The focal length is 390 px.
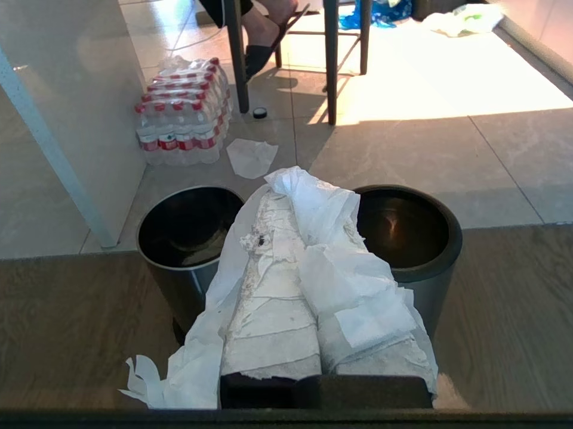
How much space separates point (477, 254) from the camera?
0.935 meters

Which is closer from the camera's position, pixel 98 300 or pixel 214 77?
pixel 98 300

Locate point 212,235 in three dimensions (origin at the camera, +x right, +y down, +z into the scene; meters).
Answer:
(-0.152, 0.042, 0.779)

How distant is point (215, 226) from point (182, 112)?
53.5 cm

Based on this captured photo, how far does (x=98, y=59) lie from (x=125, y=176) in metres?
0.321

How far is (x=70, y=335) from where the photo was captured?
33.21 inches

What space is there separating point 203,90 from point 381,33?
1.186 metres

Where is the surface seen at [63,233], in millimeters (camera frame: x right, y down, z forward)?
(-643, 55, 1079)

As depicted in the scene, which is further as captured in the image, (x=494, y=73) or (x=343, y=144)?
(x=494, y=73)

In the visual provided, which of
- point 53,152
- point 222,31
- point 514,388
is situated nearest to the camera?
point 514,388

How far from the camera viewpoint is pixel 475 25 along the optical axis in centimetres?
182.3

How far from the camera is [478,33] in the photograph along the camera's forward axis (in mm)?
1853

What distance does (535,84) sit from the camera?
147.9 centimetres

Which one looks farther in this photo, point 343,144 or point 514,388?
point 343,144

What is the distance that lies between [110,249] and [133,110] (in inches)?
18.06

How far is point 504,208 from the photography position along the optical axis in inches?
40.78

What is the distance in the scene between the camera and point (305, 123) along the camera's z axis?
4.604ft

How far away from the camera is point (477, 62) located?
1.636 meters

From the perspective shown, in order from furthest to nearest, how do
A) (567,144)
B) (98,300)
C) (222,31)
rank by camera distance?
(222,31) > (567,144) > (98,300)

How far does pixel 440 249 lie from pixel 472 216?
0.473 meters

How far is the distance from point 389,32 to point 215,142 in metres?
1.246

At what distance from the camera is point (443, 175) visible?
3.745 feet

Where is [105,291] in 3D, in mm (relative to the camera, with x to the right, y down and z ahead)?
(-444, 190, 924)
